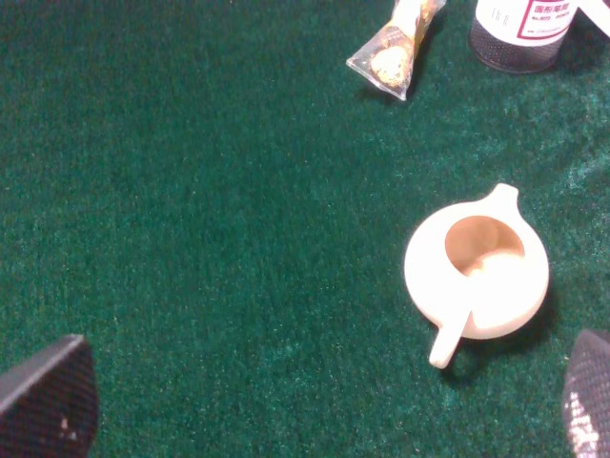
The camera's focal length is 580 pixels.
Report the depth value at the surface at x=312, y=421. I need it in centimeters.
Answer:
roughly 36 cm
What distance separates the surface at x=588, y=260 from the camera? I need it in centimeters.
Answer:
roughly 41 cm
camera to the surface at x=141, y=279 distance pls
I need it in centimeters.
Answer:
roughly 41 cm
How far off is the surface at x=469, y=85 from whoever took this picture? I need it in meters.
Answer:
roughly 0.51 m
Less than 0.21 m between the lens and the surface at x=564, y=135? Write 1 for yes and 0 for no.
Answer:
0
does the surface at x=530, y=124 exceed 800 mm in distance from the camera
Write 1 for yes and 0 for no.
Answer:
0
